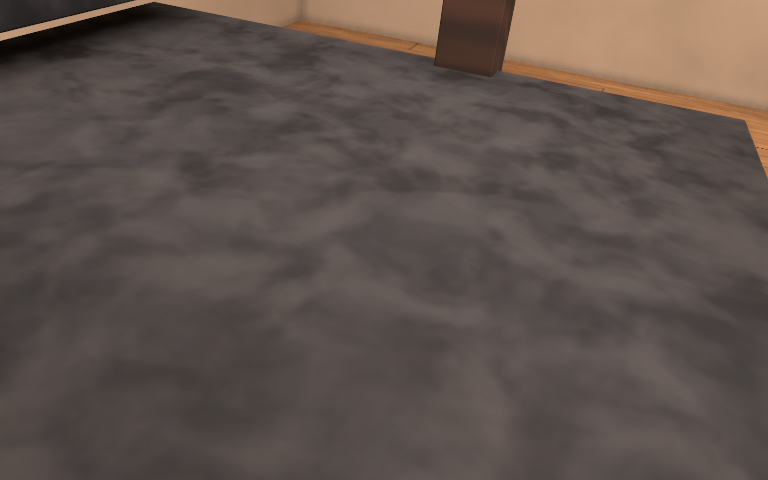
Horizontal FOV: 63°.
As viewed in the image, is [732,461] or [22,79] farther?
[22,79]

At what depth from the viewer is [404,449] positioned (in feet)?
0.608

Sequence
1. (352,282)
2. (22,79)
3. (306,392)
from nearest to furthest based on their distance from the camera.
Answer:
(306,392), (352,282), (22,79)

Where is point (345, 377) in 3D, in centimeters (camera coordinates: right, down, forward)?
(-1.3, 4.6, 20.8)

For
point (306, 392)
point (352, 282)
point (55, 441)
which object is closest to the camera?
point (55, 441)

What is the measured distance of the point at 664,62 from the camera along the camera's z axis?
238.9cm

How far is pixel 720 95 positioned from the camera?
237.6 centimetres

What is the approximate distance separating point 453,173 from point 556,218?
0.064m

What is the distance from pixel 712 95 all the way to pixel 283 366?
2.599 metres

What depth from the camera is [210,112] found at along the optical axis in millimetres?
388

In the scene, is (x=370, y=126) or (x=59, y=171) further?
(x=370, y=126)

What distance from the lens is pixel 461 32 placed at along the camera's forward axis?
498 mm

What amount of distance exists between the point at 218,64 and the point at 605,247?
317mm

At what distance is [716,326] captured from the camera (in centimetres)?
25.2

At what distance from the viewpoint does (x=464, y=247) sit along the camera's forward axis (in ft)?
0.931

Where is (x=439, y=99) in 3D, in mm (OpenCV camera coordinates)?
(40, -101, 450)

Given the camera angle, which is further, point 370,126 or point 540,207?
point 370,126

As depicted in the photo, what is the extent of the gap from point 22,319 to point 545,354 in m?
0.185

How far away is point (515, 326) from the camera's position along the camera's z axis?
0.239 metres

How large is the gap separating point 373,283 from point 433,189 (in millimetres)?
93

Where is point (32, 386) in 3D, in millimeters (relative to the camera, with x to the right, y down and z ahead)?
(-108, 45, 192)

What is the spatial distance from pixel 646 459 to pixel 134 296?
184 millimetres

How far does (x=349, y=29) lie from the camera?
9.049 ft
